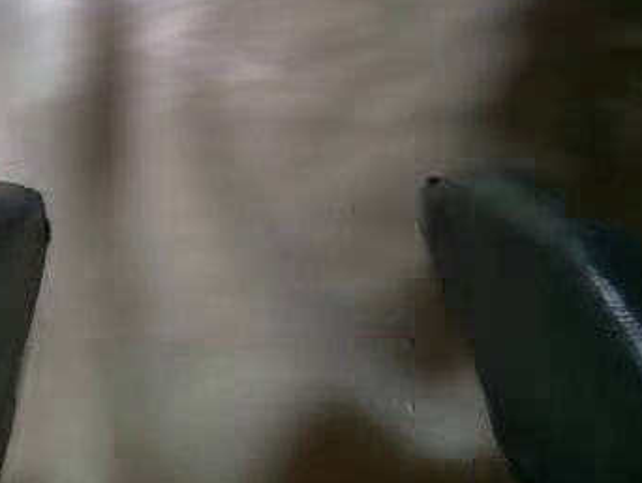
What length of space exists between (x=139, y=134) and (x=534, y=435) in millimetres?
98

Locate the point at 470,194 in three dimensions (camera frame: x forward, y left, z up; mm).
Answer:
(95, -18, 6)

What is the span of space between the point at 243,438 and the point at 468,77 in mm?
93

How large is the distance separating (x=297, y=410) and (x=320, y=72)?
72 millimetres

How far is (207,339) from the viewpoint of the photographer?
0.13m

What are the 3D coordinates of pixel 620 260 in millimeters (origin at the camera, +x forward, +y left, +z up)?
(73, -28, -2)

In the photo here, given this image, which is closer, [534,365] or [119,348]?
[534,365]

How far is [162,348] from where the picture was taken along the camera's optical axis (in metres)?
0.13

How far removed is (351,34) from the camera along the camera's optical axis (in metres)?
0.16

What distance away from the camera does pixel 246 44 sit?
0.522 ft

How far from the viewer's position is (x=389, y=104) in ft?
0.52

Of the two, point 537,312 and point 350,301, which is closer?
point 537,312

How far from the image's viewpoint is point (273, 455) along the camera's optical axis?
121 mm

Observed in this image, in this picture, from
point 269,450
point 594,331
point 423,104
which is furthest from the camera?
point 423,104

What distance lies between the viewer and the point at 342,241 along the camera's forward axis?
142 millimetres

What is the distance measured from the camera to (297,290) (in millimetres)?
135

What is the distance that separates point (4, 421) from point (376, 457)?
0.06 m

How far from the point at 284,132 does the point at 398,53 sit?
0.111 feet

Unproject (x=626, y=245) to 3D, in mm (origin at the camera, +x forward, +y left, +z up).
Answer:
(75, -29, 0)

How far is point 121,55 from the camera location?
0.511 feet

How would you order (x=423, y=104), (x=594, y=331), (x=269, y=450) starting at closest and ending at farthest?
(x=594, y=331)
(x=269, y=450)
(x=423, y=104)

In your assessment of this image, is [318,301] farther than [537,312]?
Yes

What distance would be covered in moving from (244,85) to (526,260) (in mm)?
90
